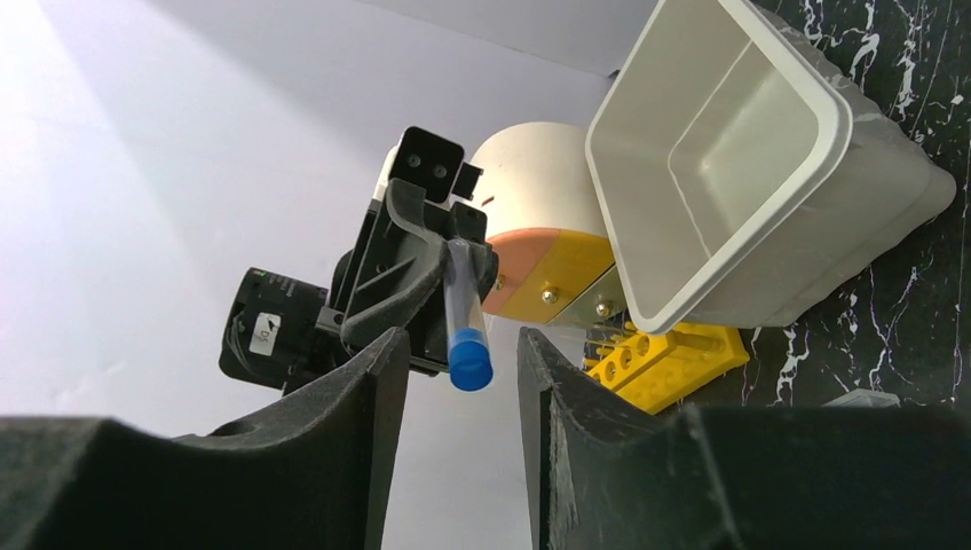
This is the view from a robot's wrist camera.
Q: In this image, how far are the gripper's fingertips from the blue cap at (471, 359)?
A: 0.4 in
